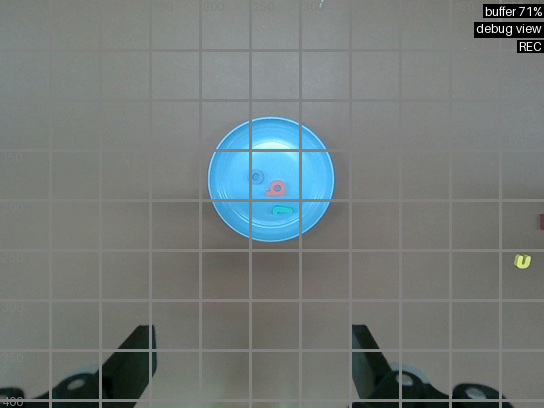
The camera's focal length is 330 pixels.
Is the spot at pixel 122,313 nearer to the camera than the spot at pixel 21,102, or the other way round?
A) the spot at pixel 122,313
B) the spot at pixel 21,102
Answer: B
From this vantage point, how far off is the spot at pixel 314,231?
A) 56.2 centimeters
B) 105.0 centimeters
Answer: A
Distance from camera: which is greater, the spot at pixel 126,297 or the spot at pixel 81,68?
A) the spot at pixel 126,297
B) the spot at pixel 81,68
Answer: A
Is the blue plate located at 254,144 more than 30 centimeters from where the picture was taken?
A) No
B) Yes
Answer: B
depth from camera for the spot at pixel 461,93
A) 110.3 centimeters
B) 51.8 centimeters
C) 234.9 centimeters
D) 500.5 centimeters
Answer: B
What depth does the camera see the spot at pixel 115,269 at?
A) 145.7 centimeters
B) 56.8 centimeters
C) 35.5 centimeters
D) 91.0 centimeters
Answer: B
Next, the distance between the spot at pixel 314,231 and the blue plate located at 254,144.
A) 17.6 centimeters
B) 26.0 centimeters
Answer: A
